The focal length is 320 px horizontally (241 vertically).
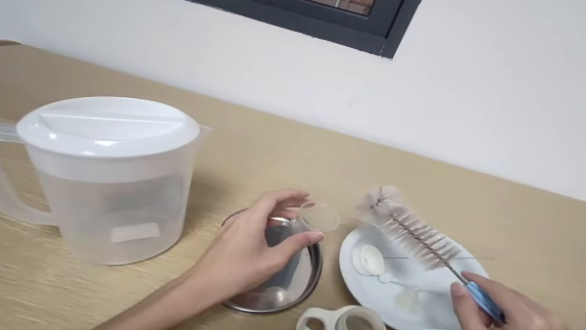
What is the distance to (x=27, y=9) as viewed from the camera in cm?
129.6

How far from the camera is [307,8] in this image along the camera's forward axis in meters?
0.74

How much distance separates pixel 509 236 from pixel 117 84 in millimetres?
1084

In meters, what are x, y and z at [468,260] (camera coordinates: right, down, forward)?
(0.245, 0.176, 0.412)

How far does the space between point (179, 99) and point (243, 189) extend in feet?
1.60

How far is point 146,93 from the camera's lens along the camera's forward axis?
3.127ft

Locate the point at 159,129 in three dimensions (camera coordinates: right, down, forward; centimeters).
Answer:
(-12.1, -4.5, 32.2)

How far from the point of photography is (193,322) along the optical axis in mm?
353

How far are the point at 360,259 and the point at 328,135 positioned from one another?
0.45 meters

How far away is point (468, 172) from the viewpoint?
692mm

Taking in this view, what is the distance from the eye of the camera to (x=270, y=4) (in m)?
0.76

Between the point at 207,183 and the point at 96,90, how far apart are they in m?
0.63

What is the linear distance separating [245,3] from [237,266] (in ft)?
2.60

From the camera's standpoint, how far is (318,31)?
2.428ft

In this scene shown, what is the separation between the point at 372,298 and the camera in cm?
38.4

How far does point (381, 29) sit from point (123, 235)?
730 millimetres

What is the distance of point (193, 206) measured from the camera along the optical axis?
529 mm

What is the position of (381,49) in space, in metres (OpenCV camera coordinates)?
(0.211, -0.362, 0.707)
